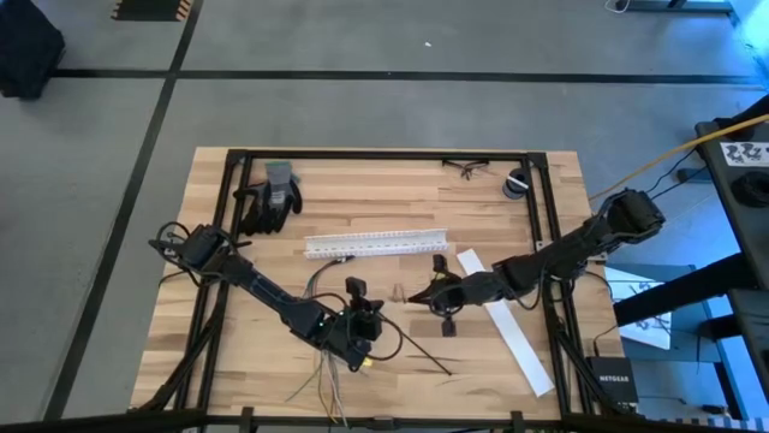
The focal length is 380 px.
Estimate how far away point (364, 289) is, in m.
0.864
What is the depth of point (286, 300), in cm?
73.7
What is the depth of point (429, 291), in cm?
86.4
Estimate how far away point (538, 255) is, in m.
0.765
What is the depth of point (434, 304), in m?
0.840
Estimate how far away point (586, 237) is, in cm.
70.0
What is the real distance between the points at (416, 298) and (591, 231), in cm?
39.5
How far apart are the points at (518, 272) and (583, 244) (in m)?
0.138
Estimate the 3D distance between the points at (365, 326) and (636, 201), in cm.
58.1
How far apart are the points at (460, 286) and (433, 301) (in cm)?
7.0
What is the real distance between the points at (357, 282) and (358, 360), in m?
0.168
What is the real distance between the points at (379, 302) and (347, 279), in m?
0.112
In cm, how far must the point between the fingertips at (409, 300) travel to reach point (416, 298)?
1.8
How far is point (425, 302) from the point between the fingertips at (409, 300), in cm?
4.7
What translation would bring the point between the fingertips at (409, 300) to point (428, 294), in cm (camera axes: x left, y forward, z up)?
-4.2, -2.8, 2.0
